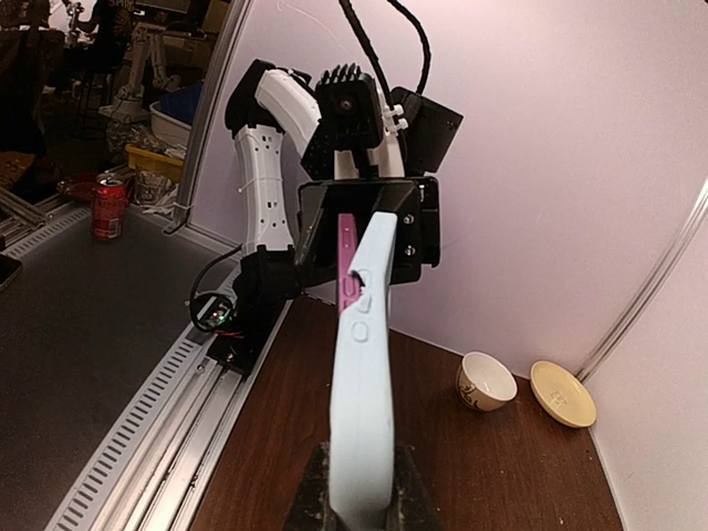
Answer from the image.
estimated depth of the surface at <464, 32> - 537 mm.
nearer the camera, the surface at <195, 230> or the surface at <355, 174> - The surface at <355, 174>.
measured distance the surface at <111, 163> to the surface at <195, 230> - 345 mm.
